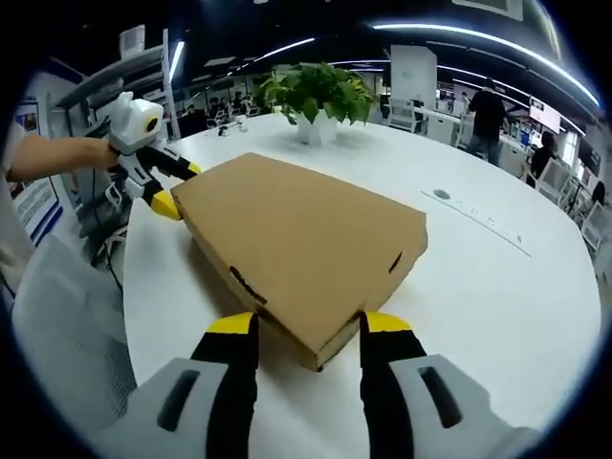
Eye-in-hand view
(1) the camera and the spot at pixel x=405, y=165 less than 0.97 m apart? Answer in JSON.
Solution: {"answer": true}
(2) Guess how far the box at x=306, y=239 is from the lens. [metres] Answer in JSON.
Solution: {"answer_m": 0.143}
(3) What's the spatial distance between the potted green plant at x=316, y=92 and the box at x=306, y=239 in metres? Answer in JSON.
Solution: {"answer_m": 0.544}
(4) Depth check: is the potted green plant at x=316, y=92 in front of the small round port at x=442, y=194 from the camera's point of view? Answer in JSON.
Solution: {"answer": false}
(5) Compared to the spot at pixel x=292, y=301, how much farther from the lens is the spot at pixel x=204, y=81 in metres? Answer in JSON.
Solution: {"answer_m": 4.483}
